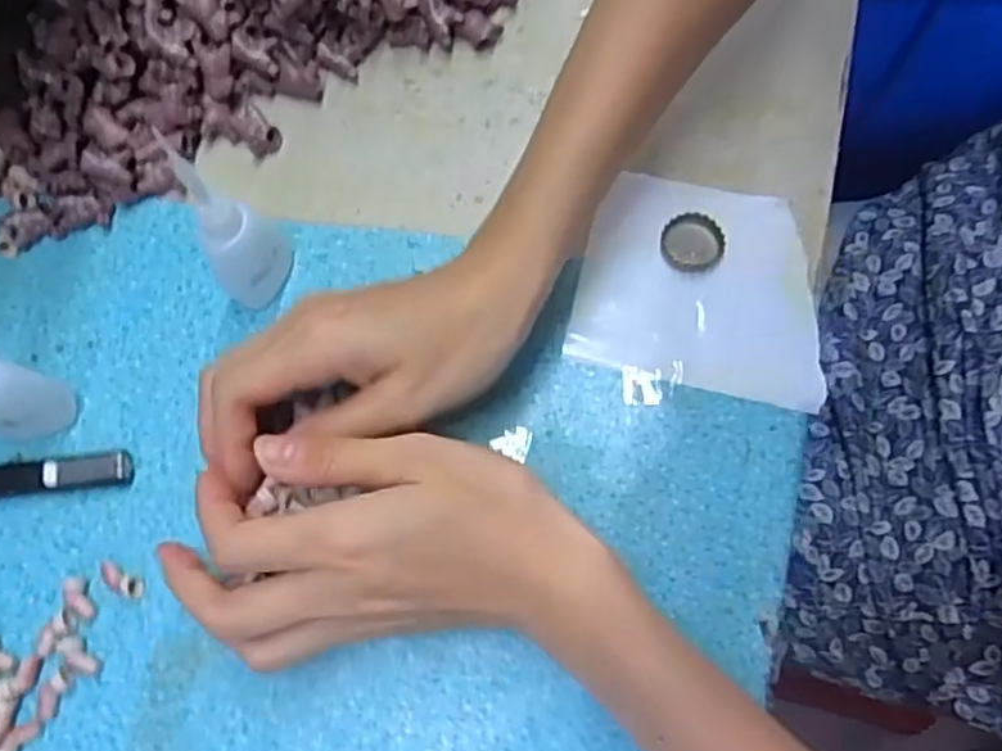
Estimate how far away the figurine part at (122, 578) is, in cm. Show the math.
Opposite edges: (100, 569), (142, 595)
True size ≈ 2.1 cm
Size in pixels = √((142 − 100)² + (595 − 569)²) = 49 px
Focal length ≈ 790 px
Depth = focal length × true size / size in pixels = 790 × 2.1 / 49 = 33.9 cm
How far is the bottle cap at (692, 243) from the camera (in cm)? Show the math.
Opposite edges: (659, 243), (725, 243)
True size ≈ 3.0 cm
Size in pixels = 725 − 659 = 66 px
Depth = focal length × true size / size in pixels = 790 × 3.0 / 66 = 35.9 cm
